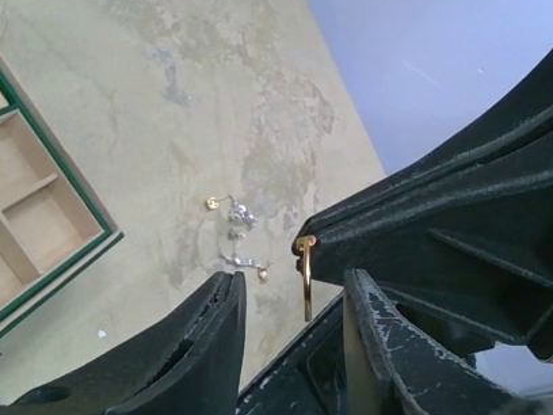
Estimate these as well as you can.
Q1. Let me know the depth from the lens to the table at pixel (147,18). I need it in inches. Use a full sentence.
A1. From the viewpoint of this photo, the table at pixel (147,18) is 20.8in away.

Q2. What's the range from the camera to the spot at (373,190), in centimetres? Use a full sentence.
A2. The camera is separated from the spot at (373,190) by 16.6cm.

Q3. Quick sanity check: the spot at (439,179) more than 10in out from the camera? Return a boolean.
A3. false

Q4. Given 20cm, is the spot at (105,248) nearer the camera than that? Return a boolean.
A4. false

